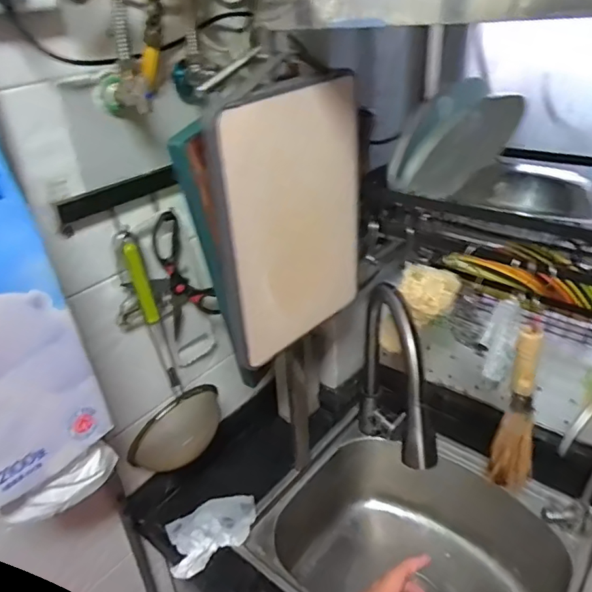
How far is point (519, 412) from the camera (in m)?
0.635
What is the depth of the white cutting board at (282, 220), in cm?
63.2
